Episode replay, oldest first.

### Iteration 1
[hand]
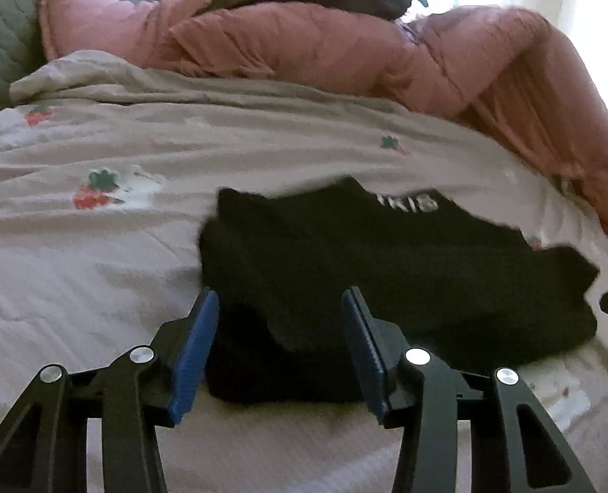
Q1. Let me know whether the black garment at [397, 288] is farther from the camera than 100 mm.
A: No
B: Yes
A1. B

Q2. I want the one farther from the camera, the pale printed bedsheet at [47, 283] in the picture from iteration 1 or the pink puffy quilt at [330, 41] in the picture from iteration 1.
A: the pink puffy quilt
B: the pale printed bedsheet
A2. A

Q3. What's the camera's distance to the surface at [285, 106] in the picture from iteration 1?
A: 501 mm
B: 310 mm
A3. A


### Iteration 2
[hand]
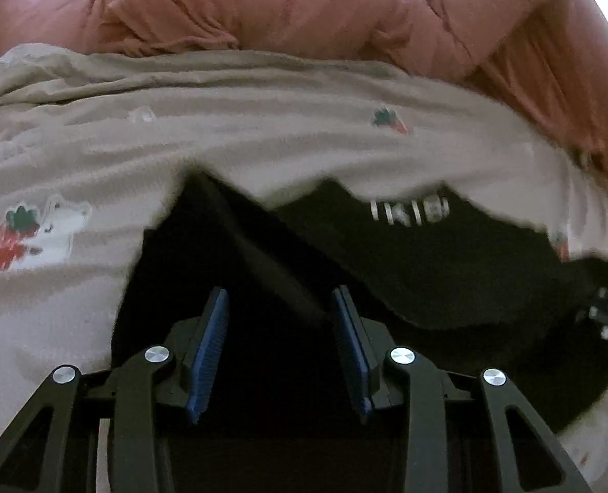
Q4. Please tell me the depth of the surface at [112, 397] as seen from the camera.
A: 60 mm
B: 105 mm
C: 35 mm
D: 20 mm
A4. A

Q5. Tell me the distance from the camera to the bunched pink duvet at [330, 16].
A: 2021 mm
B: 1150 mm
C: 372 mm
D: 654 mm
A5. C

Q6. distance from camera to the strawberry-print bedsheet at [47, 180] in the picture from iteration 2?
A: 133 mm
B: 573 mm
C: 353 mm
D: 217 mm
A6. D

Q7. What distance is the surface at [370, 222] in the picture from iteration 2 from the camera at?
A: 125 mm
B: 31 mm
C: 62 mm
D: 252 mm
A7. D

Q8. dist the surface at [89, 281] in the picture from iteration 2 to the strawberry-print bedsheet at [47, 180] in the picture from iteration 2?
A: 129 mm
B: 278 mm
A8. A

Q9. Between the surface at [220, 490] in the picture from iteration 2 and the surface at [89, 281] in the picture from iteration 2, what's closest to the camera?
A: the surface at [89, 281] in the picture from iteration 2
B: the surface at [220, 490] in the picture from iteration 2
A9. B

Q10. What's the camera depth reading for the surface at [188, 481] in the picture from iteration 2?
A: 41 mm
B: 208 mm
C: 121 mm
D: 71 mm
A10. C

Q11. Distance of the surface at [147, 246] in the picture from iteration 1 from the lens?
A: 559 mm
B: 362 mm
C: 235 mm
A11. C

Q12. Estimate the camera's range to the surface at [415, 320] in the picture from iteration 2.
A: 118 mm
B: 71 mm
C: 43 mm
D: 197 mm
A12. D

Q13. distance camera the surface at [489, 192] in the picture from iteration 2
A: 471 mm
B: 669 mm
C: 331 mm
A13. C

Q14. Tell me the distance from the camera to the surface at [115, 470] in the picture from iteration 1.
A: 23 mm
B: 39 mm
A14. B

